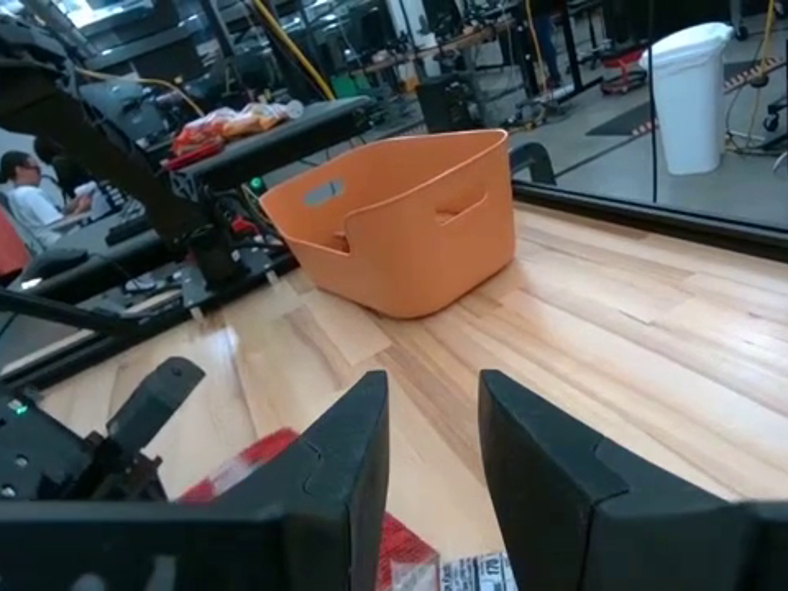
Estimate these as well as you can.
[INFO] end effector lateral offset to the basket @ (389, 219): left: 0.9 centimetres
[INFO] forward gap from the jaw tips along the gripper's pointing direction to the basket @ (389, 219): 34.1 centimetres
